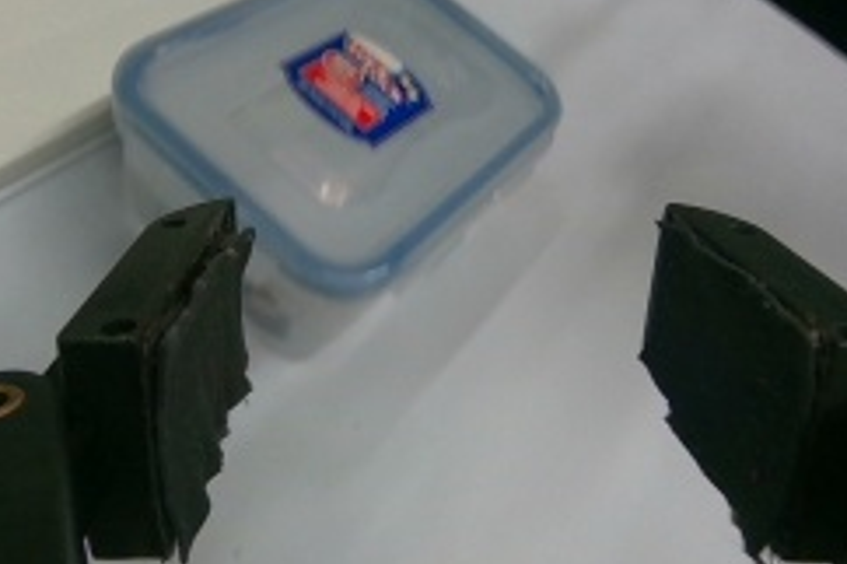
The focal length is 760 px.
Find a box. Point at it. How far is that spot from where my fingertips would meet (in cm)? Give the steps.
Where the fingertips would meet: at (447, 278), depth: about 11.2 cm
Box: at (334, 103), depth: about 20.8 cm
Forward = object depth - fingertip depth = 20.8 - 11.2 = 9.6 cm
Right of the fingertips: about -2.2 cm
Down from the fingertips: about -4.2 cm
Straight-line distance = sqrt(forward^2 + right^2 + down^2) = sqrt(9.6^2 + (-2.2)^2 + (-4.2)^2) = 10.7 cm
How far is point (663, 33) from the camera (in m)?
0.40
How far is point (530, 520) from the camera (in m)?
0.21
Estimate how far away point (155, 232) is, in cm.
9.4
